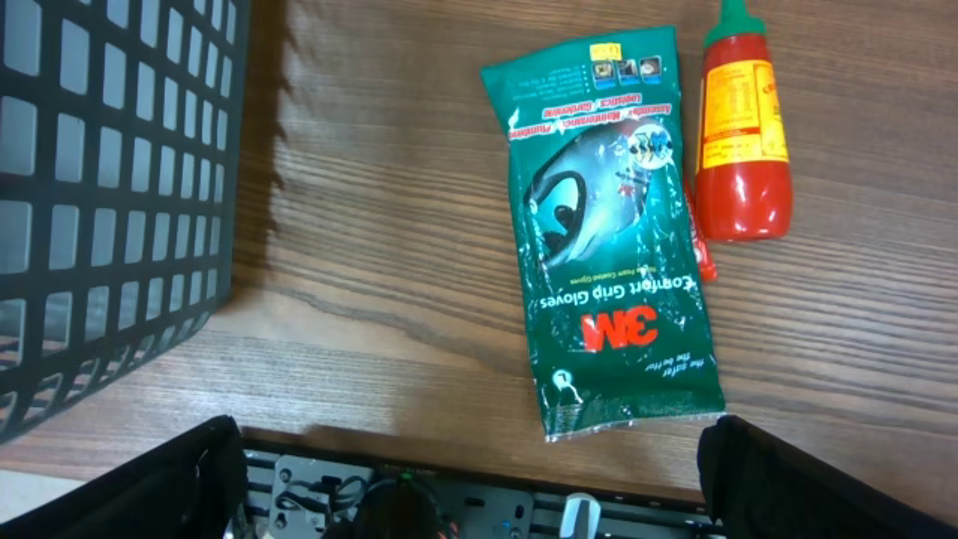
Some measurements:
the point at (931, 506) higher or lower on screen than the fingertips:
lower
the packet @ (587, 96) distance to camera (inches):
13.4
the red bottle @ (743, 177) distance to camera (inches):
12.7
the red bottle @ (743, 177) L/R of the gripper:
right
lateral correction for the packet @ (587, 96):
right
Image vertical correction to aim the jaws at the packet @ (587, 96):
up
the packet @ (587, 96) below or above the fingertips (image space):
above
